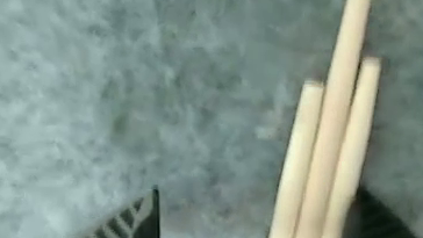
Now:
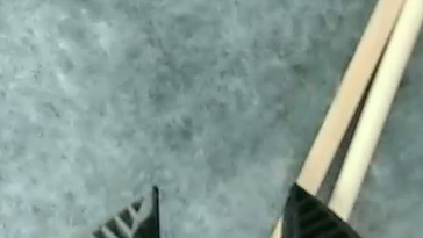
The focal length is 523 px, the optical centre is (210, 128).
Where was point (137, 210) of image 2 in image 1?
on the gripper
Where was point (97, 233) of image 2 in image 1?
on the gripper
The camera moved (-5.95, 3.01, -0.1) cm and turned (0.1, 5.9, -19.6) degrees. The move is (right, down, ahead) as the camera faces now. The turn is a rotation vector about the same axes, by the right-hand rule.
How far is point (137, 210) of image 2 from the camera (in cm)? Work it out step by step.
Same point in image 1: it moves with the camera, so can't triangulate
Estimated depth ≈ 12.0 cm
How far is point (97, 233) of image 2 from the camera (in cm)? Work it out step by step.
Same point in image 1: it moves with the camera, so can't triangulate
Estimated depth ≈ 11.0 cm
